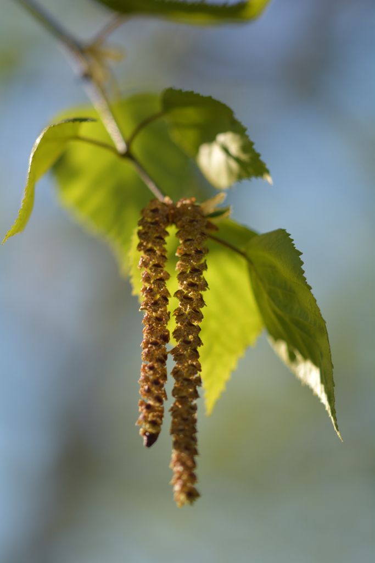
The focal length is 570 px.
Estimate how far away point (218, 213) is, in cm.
11.2
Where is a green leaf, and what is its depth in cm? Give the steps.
Position in the image: (291, 313)
Opposite edges: (262, 235), (340, 436)
Span in the image = sqrt((340 - 262)**2 + (436 - 235)**2) = 216 px
Real span ~ 4.0 cm
Depth = focal length * real span / span in the image = 570 * 4.0 / 216 = 10.6 cm
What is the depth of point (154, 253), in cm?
9.8
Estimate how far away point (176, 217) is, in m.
0.105
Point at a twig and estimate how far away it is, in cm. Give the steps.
Position in the image: (145, 178)
Opposite edges: (127, 153), (163, 201)
Span in the image = sqrt((163 - 127)**2 + (201 - 153)**2) = 60 px
Real span ~ 1.3 cm
Depth = focal length * real span / span in the image = 570 * 1.3 / 60 = 12.3 cm
